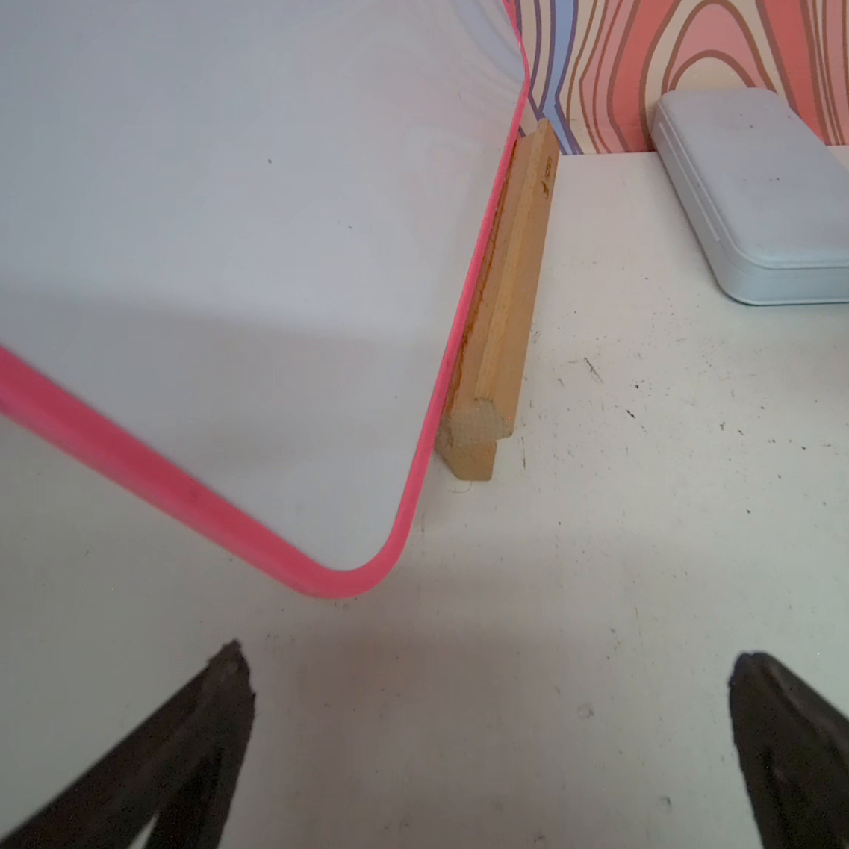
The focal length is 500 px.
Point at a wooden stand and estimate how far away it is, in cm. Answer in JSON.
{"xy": [479, 413], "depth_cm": 16.0}
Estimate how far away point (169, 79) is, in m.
0.095
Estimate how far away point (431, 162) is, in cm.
18.8
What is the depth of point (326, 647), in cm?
16.9
